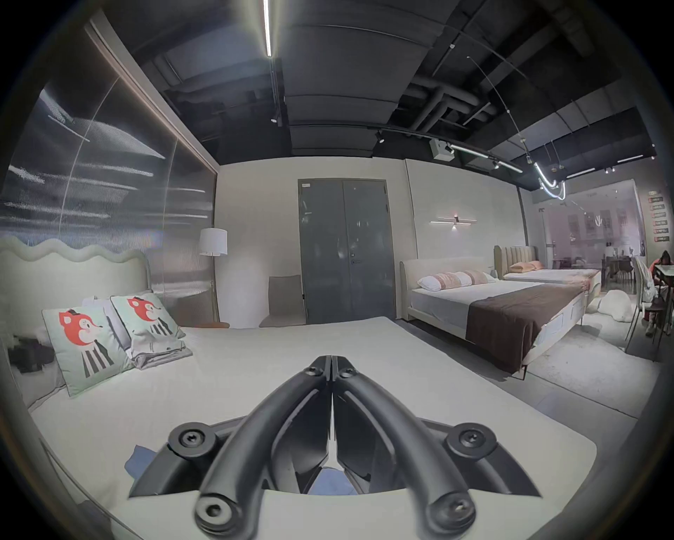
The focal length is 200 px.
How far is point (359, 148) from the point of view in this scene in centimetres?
280.2

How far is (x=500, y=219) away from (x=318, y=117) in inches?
166.03

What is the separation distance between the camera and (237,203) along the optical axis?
2.77 metres

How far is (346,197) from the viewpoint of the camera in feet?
9.82

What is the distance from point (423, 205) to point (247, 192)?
2934 mm

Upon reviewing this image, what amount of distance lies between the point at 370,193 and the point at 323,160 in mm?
941

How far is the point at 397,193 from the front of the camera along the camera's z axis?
3100 millimetres

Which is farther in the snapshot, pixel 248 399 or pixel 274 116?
pixel 274 116

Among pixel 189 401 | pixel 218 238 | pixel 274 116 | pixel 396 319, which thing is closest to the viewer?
pixel 189 401

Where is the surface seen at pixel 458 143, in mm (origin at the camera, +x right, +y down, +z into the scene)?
(1906, -1992, 2339)

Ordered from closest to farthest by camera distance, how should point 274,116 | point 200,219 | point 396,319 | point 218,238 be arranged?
point 274,116
point 218,238
point 200,219
point 396,319

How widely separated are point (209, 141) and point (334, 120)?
2.42 metres

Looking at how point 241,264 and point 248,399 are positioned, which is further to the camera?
point 241,264

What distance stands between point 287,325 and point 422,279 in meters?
2.05

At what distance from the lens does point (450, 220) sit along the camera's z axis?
3.20 metres

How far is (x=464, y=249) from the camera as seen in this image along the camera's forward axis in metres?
3.25

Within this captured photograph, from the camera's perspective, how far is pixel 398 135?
312.9cm

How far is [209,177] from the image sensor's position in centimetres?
246.9

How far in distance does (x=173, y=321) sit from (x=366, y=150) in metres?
3.35

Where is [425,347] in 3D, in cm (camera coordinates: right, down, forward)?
(40.6, 35.0, 81.4)

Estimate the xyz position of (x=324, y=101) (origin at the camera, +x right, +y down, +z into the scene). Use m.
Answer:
(-0.138, -1.915, 1.719)

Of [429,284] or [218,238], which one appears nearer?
[218,238]

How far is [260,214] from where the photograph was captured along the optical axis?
111.00 inches
